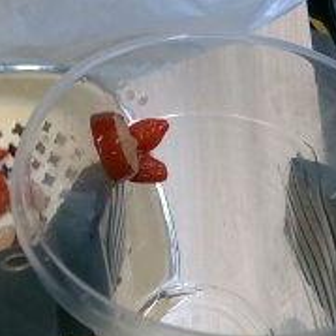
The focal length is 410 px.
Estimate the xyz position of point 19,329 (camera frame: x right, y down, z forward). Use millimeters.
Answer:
(-21, 22, 57)

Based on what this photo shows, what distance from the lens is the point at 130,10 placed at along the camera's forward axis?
0.168 m

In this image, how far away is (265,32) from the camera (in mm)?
478

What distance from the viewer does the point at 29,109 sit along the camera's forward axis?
206mm

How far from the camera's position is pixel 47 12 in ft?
0.592

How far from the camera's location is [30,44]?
0.198 m

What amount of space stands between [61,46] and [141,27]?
0.148 feet

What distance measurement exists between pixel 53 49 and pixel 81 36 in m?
0.019

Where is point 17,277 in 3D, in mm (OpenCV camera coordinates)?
(-25, 18, 69)

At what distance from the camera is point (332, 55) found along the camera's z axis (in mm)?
1599

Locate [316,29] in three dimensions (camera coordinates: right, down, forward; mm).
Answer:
(579, -542, 1577)

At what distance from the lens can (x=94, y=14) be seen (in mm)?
174

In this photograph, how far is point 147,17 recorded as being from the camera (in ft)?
0.553

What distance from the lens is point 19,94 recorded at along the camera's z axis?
198mm
